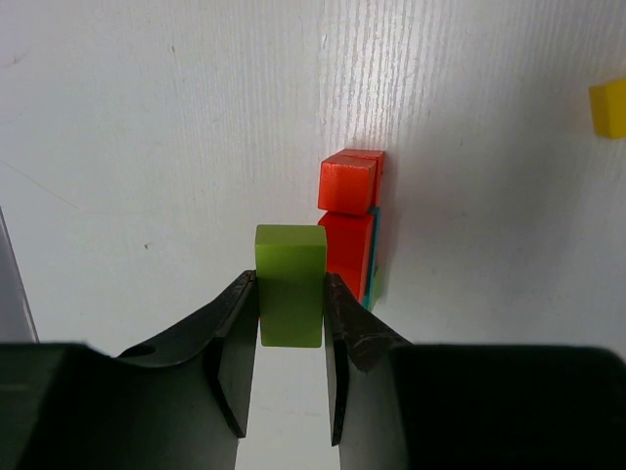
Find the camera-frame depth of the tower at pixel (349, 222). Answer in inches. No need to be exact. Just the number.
8
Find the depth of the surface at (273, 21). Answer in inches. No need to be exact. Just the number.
9
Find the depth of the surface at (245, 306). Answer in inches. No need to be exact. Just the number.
4
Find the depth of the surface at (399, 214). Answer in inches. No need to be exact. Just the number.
9
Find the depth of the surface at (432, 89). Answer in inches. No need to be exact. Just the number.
8
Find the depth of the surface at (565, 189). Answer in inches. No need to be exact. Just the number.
8
